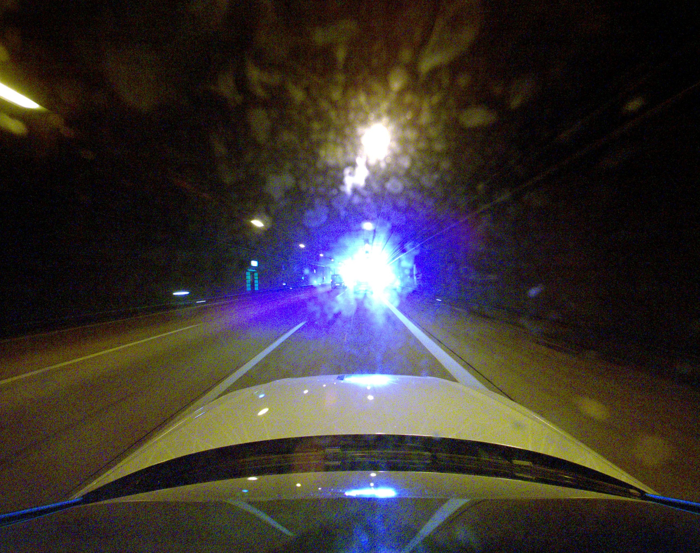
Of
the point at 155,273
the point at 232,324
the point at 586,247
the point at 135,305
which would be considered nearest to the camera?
the point at 586,247

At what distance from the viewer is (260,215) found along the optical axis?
14179mm

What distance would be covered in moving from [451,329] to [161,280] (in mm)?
14945

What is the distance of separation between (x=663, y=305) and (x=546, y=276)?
2910 millimetres

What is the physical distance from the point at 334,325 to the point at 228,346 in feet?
10.9

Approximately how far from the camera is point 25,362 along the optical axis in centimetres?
503

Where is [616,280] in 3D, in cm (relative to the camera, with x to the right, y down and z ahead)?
(538, 11, 539)

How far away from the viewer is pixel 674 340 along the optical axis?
4444mm

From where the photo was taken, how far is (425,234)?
60.6 feet

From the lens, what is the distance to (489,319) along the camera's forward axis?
886cm

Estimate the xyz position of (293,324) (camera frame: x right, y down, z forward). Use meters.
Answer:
(-2.02, 1.62, 8.61)

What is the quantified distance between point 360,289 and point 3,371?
1967 centimetres

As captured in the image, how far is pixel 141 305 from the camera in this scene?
1287 centimetres

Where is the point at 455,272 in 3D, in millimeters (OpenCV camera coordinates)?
(5657, -154, 14699)

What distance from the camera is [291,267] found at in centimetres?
3939

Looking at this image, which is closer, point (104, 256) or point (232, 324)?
point (232, 324)

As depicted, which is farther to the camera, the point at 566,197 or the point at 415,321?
the point at 415,321

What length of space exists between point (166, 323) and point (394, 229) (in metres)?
15.8

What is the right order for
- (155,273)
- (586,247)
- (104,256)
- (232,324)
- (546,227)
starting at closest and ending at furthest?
1. (586,247)
2. (546,227)
3. (232,324)
4. (104,256)
5. (155,273)

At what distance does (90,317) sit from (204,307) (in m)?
4.69

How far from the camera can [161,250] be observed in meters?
14.4

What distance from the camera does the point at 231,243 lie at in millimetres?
21693

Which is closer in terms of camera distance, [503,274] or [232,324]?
[232,324]
